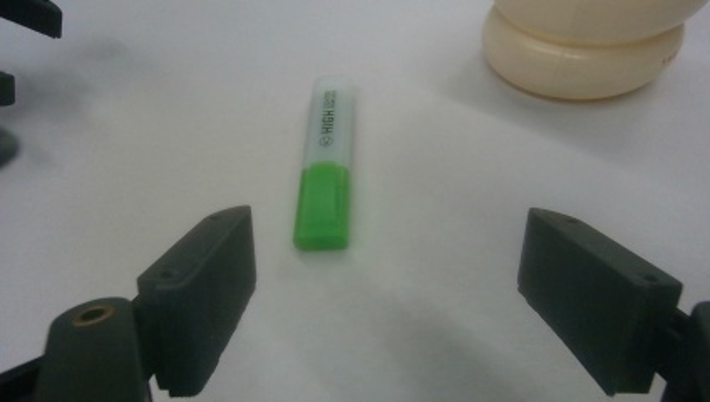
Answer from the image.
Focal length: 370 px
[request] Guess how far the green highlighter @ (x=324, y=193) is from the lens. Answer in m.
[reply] 0.172 meters
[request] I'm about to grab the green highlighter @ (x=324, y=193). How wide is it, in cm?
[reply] 2.3 centimeters
